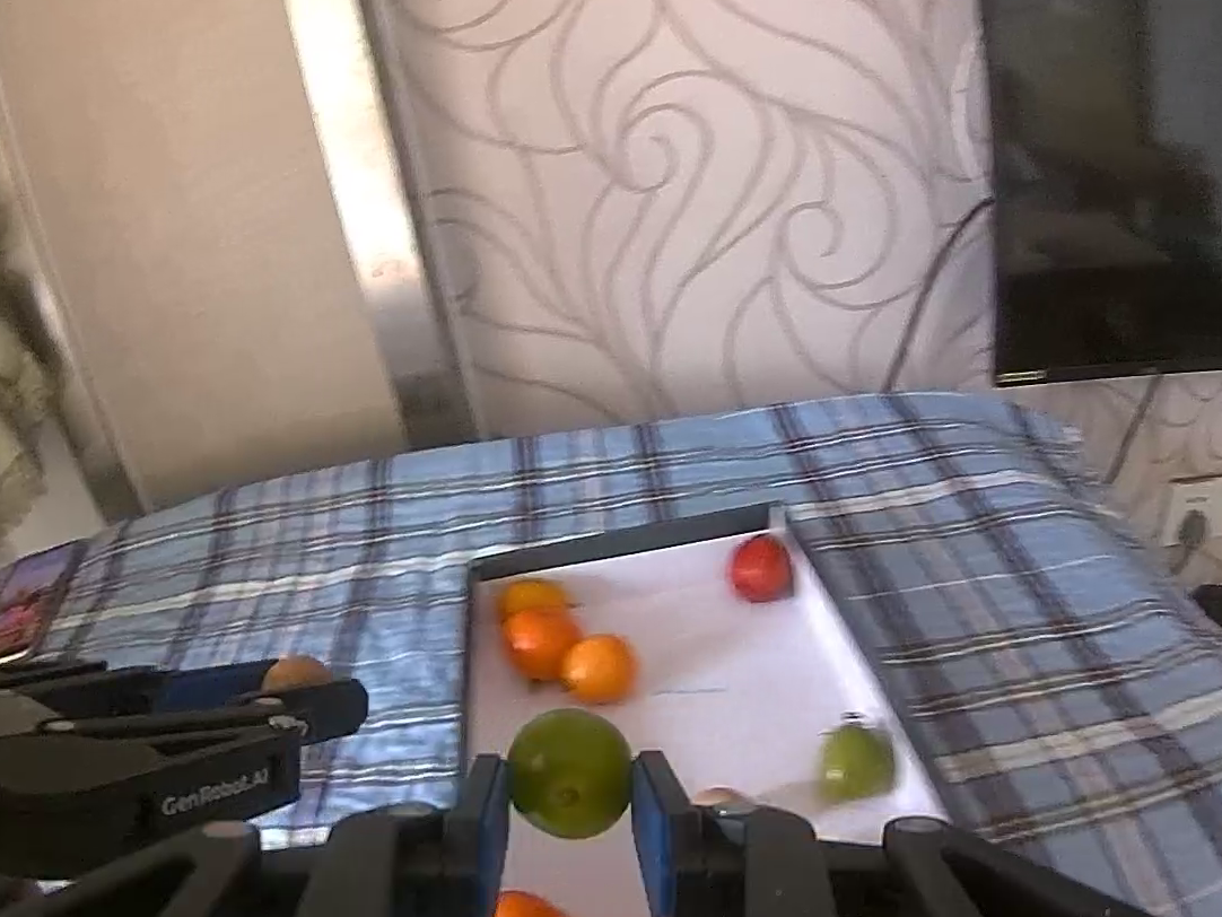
To grasp the red fruit seen at x=760, y=567, what opening width is needed (millimetres)?
About 36 mm
ok so the green fruit seen at x=855, y=762 and the phone, which one is further away from the camera in this shot
The phone
What distance separates the TV from the camera (millimetres)?
About 465 mm
Of the blue plaid cloth and the red fruit seen at x=760, y=567, which lies nearer to the camera?
The red fruit
I want to know how far the tray is from the camera. Answer in millimetres.
About 429 mm
